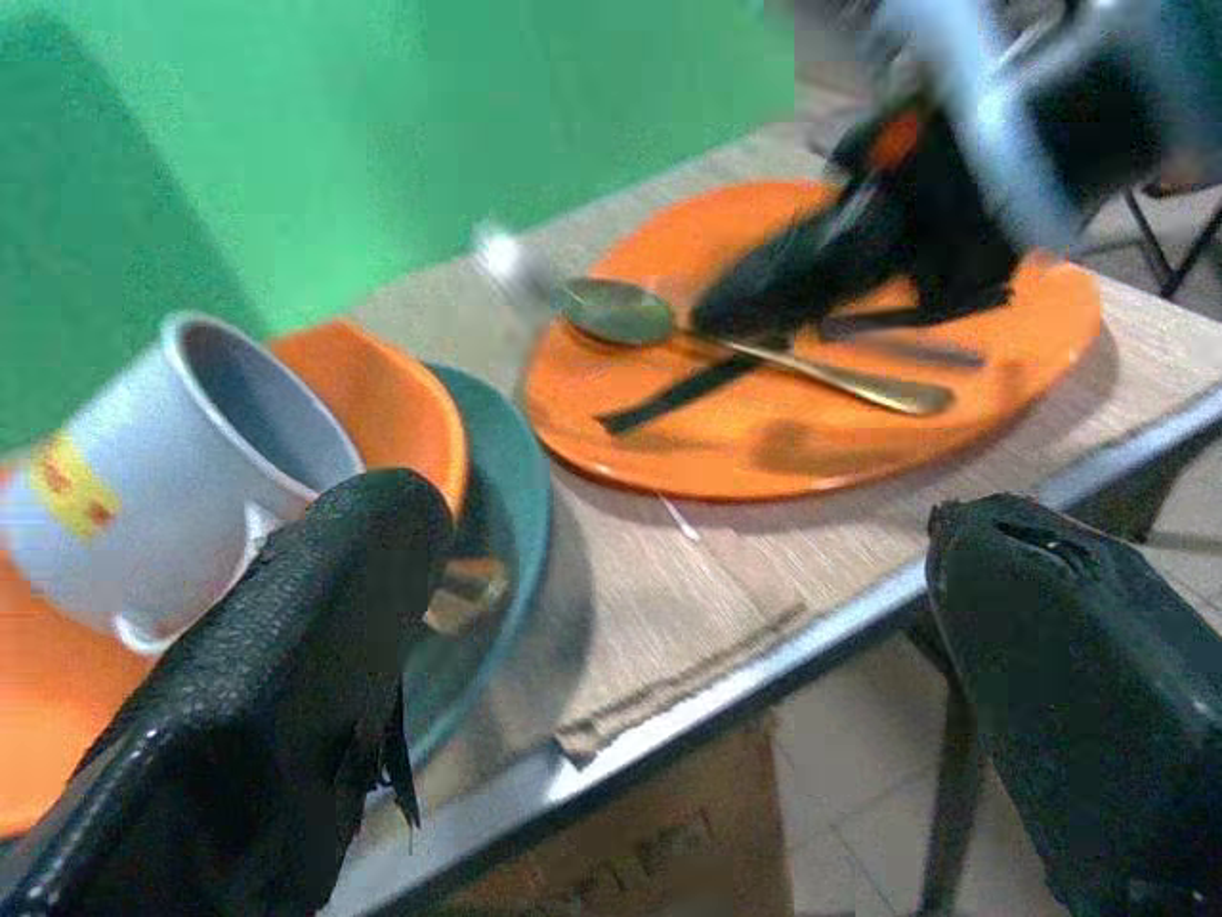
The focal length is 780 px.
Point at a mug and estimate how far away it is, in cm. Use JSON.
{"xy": [138, 514], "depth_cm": 21.7}
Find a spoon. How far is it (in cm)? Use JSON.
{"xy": [613, 310], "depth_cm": 36.1}
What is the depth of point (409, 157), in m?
0.435
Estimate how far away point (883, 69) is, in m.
0.173
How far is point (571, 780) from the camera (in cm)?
22.4
